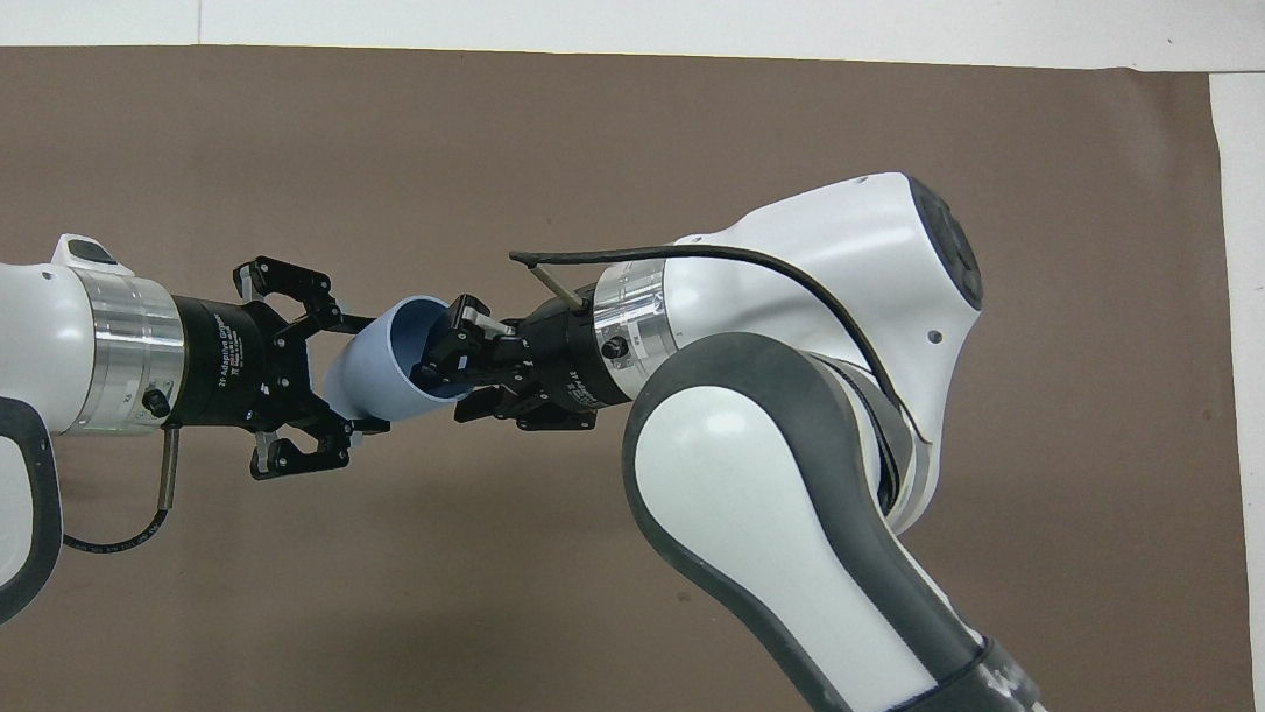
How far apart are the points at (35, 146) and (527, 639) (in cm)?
76.7
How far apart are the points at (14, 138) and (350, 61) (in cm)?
38.1
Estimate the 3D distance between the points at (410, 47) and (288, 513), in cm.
53.1
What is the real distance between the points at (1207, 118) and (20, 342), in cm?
115.3
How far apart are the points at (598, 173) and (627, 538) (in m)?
0.403
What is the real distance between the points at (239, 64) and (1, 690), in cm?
71.1
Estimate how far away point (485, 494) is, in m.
0.846
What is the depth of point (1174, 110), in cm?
88.1
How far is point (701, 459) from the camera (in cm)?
29.9
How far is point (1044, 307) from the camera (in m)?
0.872
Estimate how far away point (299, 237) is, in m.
0.875
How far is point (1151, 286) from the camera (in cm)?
87.5
